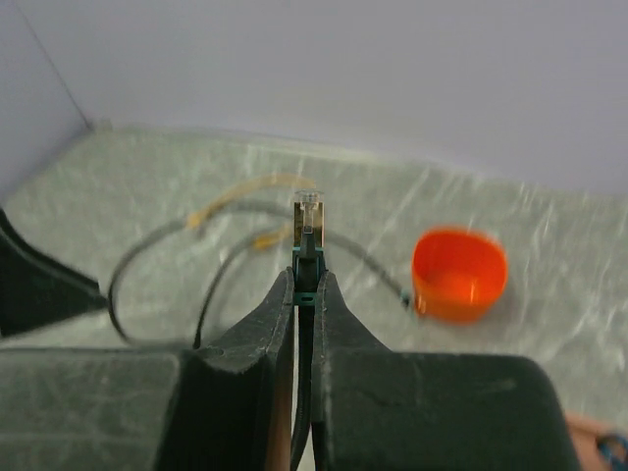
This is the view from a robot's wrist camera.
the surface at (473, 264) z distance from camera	51.4 cm
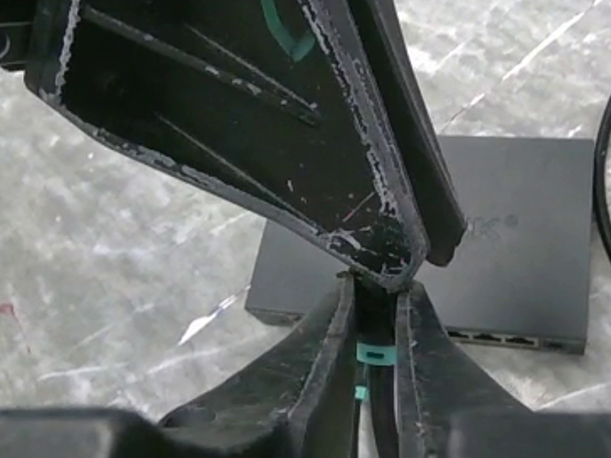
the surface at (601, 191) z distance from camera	30.7 cm
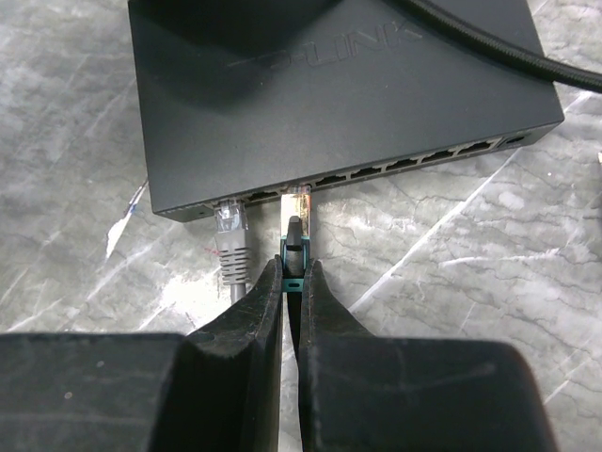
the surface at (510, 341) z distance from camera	14.5 cm
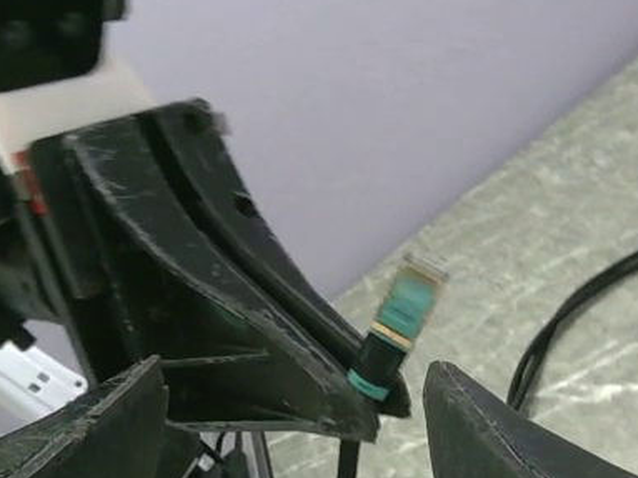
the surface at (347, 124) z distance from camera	78.8 cm
